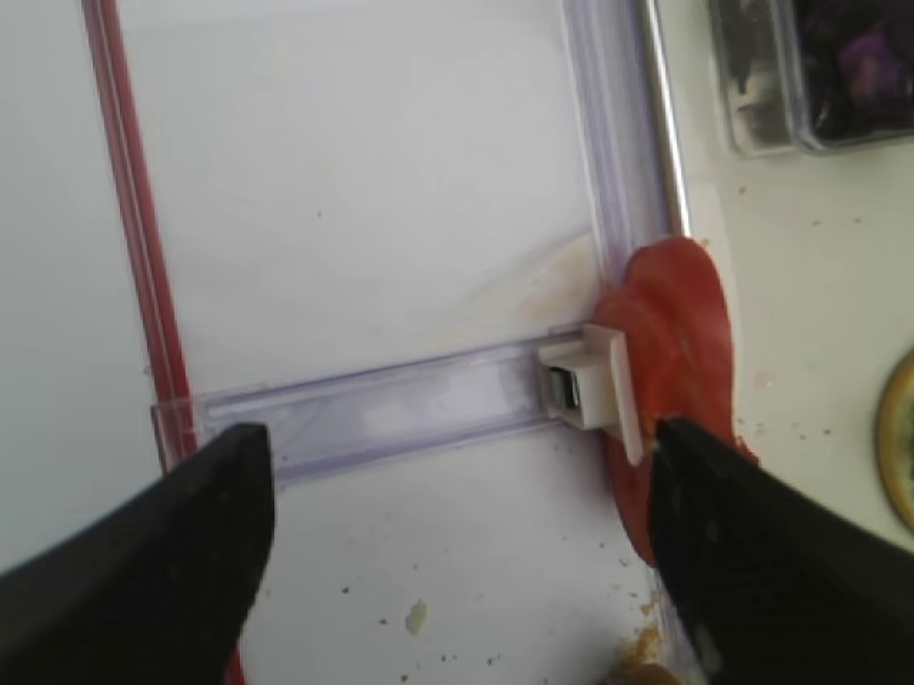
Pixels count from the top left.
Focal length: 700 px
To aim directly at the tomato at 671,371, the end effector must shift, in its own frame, down.
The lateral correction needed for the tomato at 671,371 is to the right.
